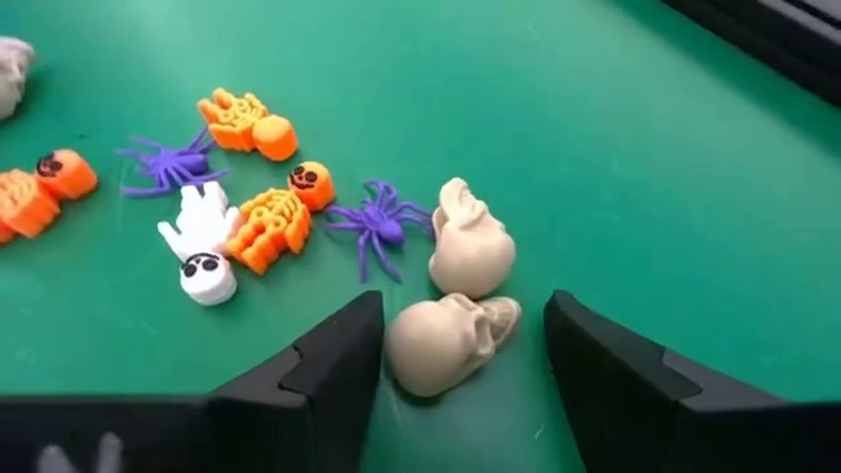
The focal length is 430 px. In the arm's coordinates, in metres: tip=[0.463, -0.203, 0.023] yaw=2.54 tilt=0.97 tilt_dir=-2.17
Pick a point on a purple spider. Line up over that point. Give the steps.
Purple spider: pixel (380, 225)
Spot straight below the gripper: (464, 309)
Error right in the image ≈ -0.022 m
Error up in the image ≈ 0.023 m
Image right, in the arm's axes = (cos(yaw), sin(yaw)) = (cos(2.54), sin(2.54)) = (-0.824, 0.566)
Image up, in the arm's axes = (-sin(yaw), cos(yaw)) = (-0.566, -0.824)
Move = error right * image right + error up * image up = -0.022 * (-0.824, 0.566) + 0.023 * (-0.566, -0.824) = (0.005, -0.031) m
Goal = tip + move = (0.463, -0.203) + (0.005, -0.031) = (0.468, -0.234) m
Length of the move = sqrt(0.005^2 + (-0.031)^2) = 0.031 m
Lined up before the move (within 0.02 m)? 0.031 >= 0.02, so no
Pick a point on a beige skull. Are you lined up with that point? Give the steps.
Beige skull: pixel (446, 338)
Spot straight below the gripper: (464, 309)
Error right in the image ≈ -0.005 m
Error up in the image ≈ -0.013 m
Image right, in the arm's axes = (cos(yaw), sin(yaw)) = (cos(2.54), sin(2.54)) = (-0.824, 0.566)
Image up, in the arm's axes = (-sin(yaw), cos(yaw)) = (-0.566, -0.824)
Move = error right * image right + error up * image up = -0.005 * (-0.824, 0.566) + (-0.013) * (-0.566, -0.824) = (0.011, 0.008) m
Goal = tip + move = (0.463, -0.203) + (0.011, 0.008) = (0.474, -0.195) m
Length of the move = sqrt(0.011^2 + 0.008^2) = 0.014 m
Lined up (within 0.02 m)? 0.014 < 0.02, so yes
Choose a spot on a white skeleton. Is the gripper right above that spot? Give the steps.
White skeleton: pixel (204, 246)
Spot straight below the gripper: (464, 309)
Error right in the image ≈ -0.067 m
Error up in the image ≈ 0.013 m
Image right, in the arm's axes = (cos(yaw), sin(yaw)) = (cos(2.54), sin(2.54)) = (-0.824, 0.566)
Image up, in the arm's axes = (-sin(yaw), cos(yaw)) = (-0.566, -0.824)
Move = error right * image right + error up * image up = -0.067 * (-0.824, 0.566) + 0.013 * (-0.566, -0.824) = (0.048, -0.049) m
Goal = tip + move = (0.463, -0.203) + (0.048, -0.049) = (0.511, -0.252) m
Length of the move = sqrt(0.048^2 + (-0.049)^2) = 0.069 m
Lined up (within 0.02 m)? 0.069 >= 0.02, so no
